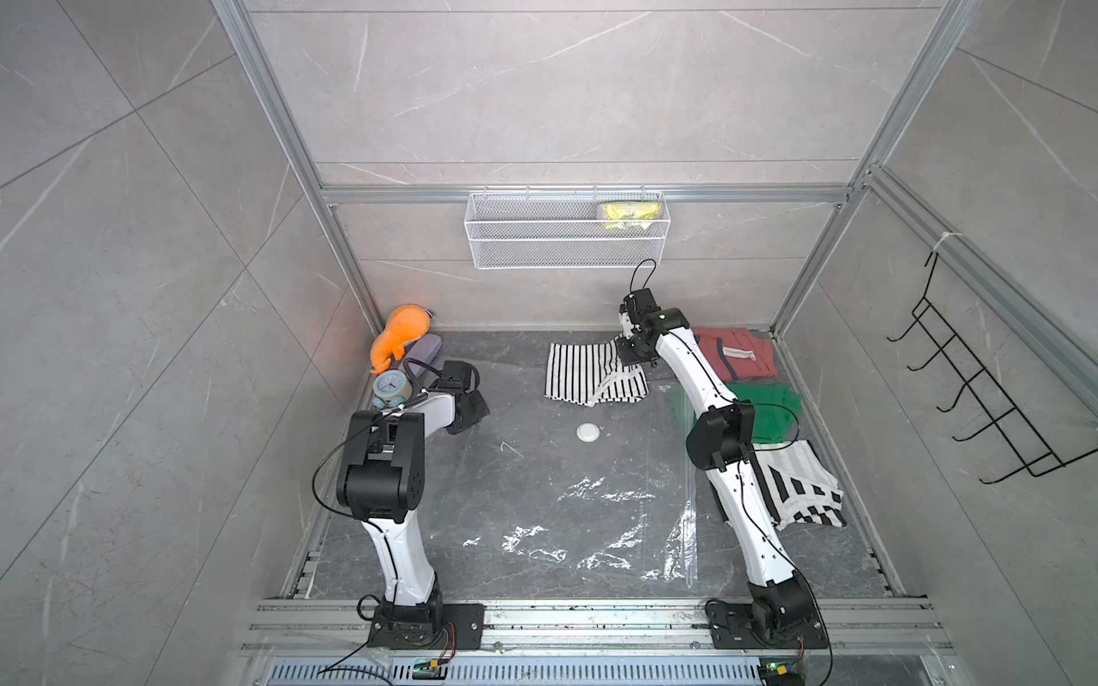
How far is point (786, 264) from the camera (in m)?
1.109
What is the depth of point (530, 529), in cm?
84.6
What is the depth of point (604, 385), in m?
1.057
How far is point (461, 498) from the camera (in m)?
0.905
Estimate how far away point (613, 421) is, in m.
1.026
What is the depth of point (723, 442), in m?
0.723
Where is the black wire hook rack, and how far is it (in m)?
(973, 375), 0.686 m
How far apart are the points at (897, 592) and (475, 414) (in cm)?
93.3
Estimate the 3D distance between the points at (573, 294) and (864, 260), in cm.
69.6
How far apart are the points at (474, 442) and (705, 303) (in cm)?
75.0
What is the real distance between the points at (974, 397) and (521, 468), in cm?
83.1
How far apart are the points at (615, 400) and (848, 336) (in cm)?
57.4
